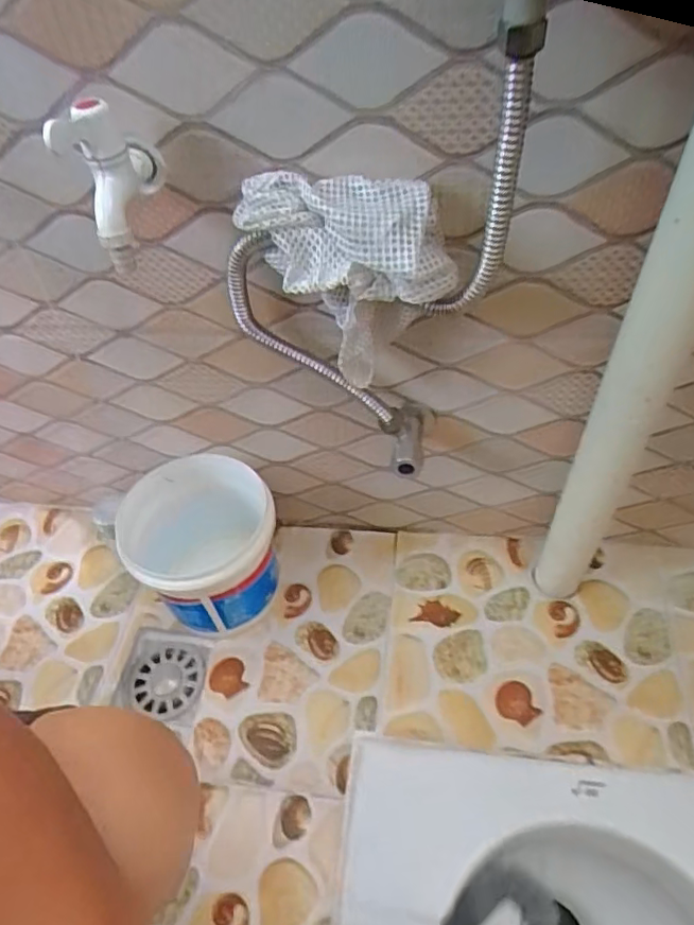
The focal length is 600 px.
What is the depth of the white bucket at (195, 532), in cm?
65.0
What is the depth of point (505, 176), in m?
0.427
